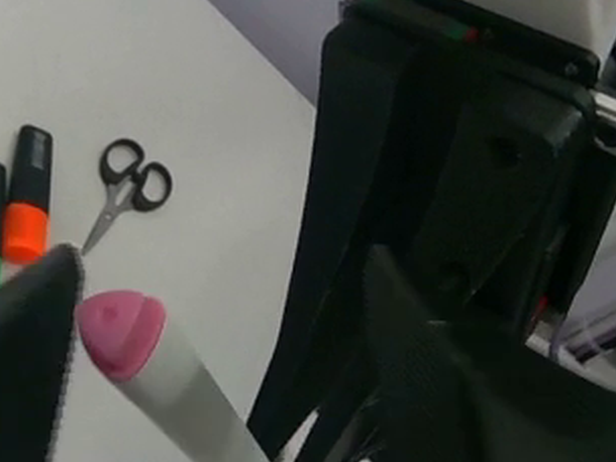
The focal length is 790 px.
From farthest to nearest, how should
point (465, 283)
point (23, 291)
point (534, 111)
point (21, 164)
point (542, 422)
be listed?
point (21, 164), point (465, 283), point (534, 111), point (23, 291), point (542, 422)

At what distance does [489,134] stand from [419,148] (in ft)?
0.075

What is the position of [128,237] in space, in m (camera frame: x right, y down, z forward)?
(-0.125, 0.004, 0.540)

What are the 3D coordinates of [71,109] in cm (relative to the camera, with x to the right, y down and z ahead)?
(-17.5, -9.0, 56.8)

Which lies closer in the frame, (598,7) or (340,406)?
(598,7)

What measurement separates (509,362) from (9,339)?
0.063 meters

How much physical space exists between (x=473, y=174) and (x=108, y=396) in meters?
0.349

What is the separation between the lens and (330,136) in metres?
0.182

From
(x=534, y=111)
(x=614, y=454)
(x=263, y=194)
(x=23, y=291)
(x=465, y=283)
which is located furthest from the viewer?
(x=263, y=194)

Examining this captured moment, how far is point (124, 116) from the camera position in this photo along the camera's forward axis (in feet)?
1.985

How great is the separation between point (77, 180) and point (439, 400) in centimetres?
47.9

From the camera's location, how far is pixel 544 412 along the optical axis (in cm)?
7.5

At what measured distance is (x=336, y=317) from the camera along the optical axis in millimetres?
192

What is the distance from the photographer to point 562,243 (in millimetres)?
204

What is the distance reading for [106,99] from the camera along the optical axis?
60.0cm

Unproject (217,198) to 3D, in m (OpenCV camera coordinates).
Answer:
(-0.074, -0.027, 0.633)

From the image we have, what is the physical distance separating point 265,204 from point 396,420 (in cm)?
56.2

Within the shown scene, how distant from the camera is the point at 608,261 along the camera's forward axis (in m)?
0.854

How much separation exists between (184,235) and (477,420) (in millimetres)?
514

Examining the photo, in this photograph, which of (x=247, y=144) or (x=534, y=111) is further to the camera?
(x=247, y=144)

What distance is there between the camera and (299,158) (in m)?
0.753

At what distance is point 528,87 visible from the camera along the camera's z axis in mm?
161
